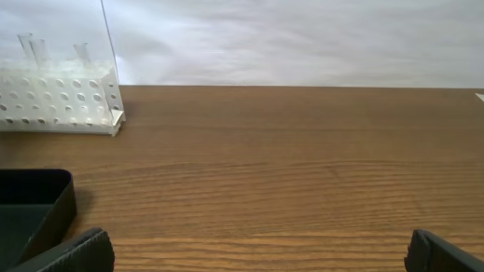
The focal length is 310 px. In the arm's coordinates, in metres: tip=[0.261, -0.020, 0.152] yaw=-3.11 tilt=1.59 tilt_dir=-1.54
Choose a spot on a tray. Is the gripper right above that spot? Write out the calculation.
Tray: at (19, 201)
Where the gripper would land: below the image
Error right in the image ≈ -0.266 m
Error up in the image ≈ 0.161 m
Image right, in the arm's axes = (cos(yaw), sin(yaw)) = (cos(-3.11), sin(-3.11)) = (-1.000, -0.032)
Image up, in the arm's axes = (-sin(yaw), cos(yaw)) = (0.032, -1.000)
Move = error right × image right + error up × image up = -0.266 × (-1.000, -0.032) + 0.161 × (0.032, -1.000) = (0.271, -0.152) m
Target = tip + move = (0.261, -0.020) + (0.271, -0.152) = (0.532, -0.172) m
Distance to move = √(0.271² + (-0.152)²) = 0.311 m
Lined up (within 0.02 m)? 0.311 ≥ 0.02, so no
